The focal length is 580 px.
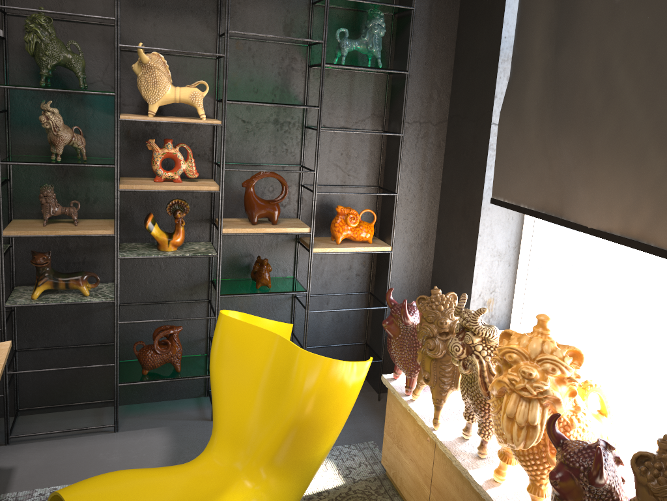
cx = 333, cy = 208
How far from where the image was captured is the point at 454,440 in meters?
2.19

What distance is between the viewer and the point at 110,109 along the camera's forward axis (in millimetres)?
2933

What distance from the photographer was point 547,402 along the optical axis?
1.64m

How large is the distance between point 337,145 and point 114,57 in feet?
4.26

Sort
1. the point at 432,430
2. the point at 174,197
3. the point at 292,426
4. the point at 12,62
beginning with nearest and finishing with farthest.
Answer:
the point at 292,426, the point at 432,430, the point at 12,62, the point at 174,197

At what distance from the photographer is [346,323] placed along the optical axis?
3.62 metres

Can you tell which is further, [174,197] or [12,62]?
[174,197]

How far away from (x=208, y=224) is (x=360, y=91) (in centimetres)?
116

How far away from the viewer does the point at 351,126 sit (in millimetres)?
3381

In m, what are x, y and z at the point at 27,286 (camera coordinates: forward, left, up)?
(2.94, 1.56, -0.40)

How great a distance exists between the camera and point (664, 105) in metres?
2.00

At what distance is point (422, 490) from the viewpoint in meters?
2.39

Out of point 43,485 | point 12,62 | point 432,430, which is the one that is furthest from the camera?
point 12,62

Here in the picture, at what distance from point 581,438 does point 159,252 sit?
6.84 ft

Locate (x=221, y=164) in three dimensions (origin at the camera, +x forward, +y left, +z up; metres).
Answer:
(2.90, 0.56, 0.22)

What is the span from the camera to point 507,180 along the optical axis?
9.34 ft

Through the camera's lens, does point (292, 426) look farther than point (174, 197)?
No

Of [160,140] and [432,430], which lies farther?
[160,140]

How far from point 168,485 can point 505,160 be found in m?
2.06

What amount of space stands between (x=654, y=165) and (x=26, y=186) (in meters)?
2.80

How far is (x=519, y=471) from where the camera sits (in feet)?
6.63

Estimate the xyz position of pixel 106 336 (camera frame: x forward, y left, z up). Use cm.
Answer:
(314, 124, -70)

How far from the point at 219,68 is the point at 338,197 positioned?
3.29ft
